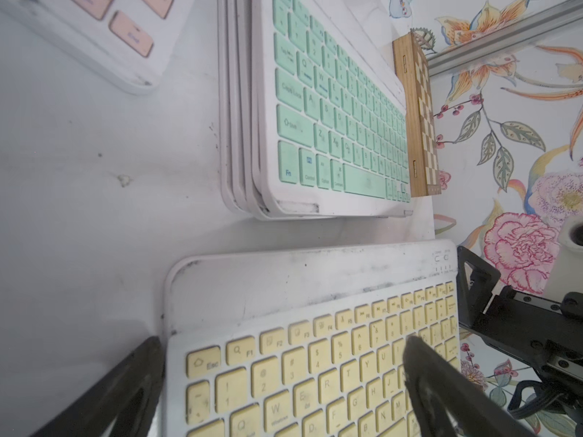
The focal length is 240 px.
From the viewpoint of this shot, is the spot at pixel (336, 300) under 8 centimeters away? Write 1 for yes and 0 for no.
0
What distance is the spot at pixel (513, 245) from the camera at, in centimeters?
54 centimeters
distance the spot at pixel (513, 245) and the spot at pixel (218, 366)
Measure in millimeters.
668 millimeters
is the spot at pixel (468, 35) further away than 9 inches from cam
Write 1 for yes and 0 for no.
1
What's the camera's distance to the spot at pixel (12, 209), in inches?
3 inches
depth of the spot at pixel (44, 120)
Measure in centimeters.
7 centimeters
